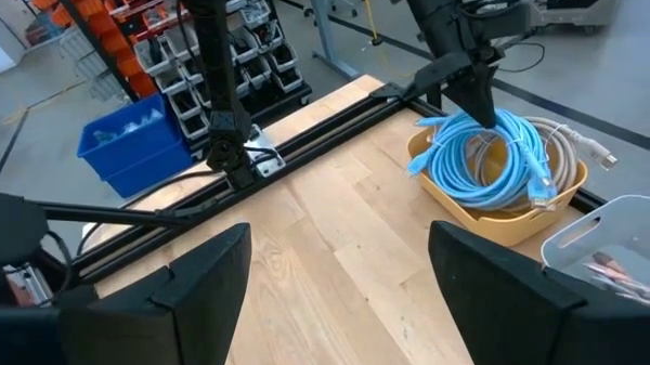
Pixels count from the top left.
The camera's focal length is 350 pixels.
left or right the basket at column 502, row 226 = Right
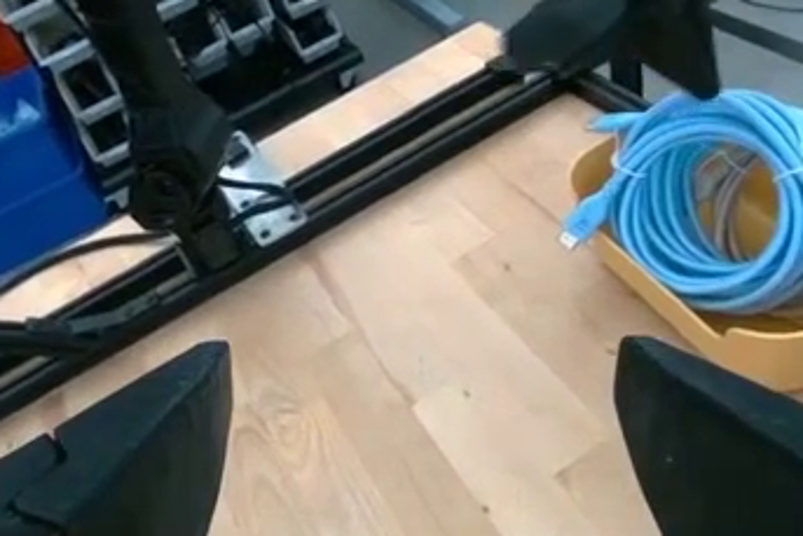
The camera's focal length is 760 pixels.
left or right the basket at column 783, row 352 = Right
